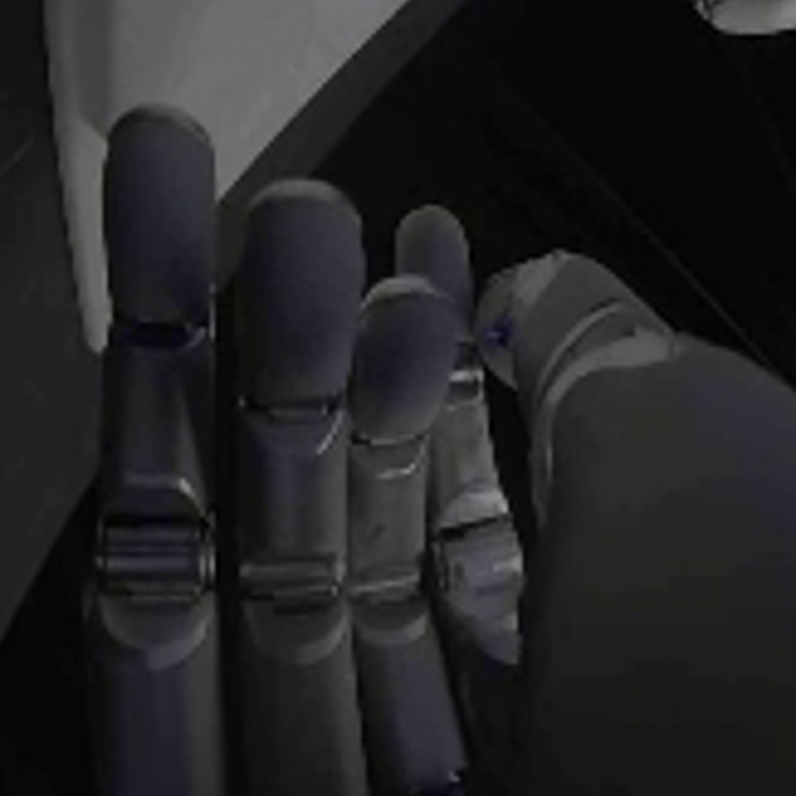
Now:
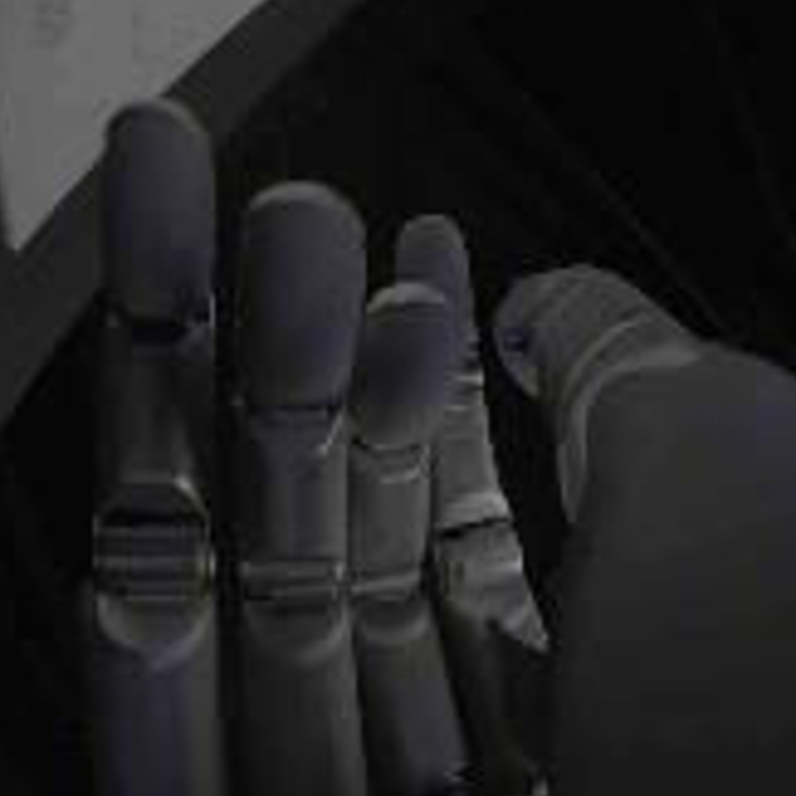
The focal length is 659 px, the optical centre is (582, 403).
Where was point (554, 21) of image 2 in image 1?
[588, 67]
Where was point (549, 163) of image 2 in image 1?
[588, 208]
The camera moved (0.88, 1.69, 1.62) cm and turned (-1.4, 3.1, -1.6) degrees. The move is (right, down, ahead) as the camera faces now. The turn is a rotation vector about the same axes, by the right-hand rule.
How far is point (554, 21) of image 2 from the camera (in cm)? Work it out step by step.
Match in image 1: (588, 67)
Lens distortion: too large to triangulate
Estimated depth ≈ 68.0 cm
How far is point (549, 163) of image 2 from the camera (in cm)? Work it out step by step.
Match in image 1: (588, 208)
Lens distortion: too large to triangulate
Estimated depth ≈ 67.8 cm
